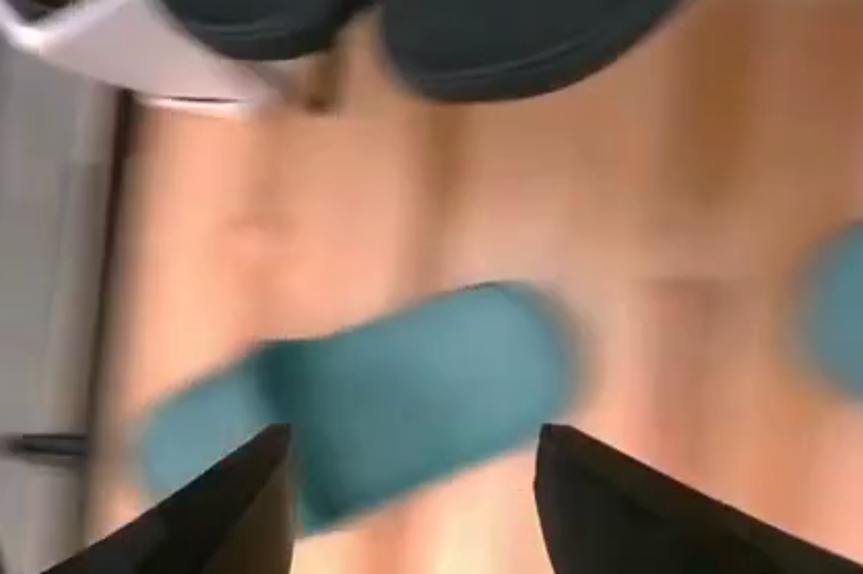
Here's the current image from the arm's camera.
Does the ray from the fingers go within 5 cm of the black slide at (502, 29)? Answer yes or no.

No

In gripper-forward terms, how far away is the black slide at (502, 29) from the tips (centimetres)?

9.1

